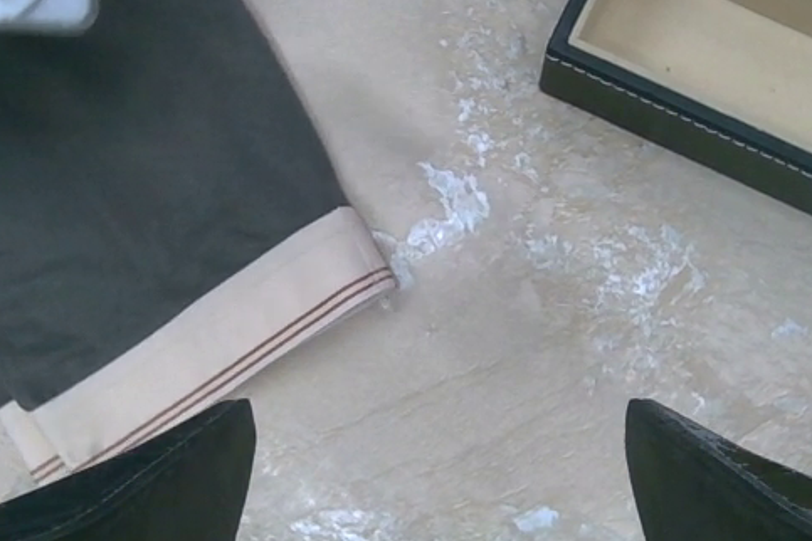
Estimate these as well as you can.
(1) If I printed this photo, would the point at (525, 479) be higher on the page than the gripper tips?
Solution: No.
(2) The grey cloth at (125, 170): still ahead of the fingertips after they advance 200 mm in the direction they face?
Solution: No
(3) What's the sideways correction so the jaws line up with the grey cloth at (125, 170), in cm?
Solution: About 12.7 cm to the left, I think.
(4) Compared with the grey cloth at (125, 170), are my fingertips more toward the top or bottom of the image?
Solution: The fingertips are nearer the bottom of the image than the grey cloth at (125, 170).
